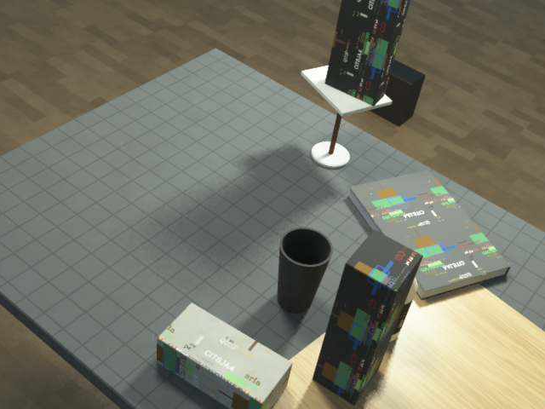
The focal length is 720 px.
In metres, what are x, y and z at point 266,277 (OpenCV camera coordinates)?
(-0.008, 0.104, 1.031)

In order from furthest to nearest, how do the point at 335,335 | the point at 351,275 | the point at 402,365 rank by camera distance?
the point at 402,365
the point at 335,335
the point at 351,275

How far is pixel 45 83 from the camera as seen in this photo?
2769 millimetres

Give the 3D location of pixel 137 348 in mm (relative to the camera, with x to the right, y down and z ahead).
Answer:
(-171, 183, 917)

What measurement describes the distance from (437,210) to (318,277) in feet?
1.021

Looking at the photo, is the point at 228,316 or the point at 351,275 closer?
the point at 351,275

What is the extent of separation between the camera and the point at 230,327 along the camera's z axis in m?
0.896

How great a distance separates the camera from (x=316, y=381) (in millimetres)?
911

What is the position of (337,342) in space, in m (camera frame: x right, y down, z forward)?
(0.077, 0.163, 0.845)

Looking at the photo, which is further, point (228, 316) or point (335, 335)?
point (228, 316)

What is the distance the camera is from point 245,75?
140.5 centimetres

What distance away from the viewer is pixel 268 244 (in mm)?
1079

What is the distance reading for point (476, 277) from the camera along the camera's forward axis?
3.485ft

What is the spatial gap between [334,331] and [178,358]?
0.630 ft

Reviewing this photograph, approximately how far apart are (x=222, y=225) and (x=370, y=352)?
0.362 meters

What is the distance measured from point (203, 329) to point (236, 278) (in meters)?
0.147

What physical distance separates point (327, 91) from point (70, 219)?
43.9 centimetres

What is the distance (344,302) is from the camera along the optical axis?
80.0 centimetres

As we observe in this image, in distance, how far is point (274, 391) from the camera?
0.853 meters

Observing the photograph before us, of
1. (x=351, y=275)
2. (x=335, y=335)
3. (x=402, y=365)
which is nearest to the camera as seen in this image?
(x=351, y=275)

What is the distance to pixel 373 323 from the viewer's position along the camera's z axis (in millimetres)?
790

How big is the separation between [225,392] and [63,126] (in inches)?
23.21

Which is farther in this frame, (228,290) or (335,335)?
(228,290)
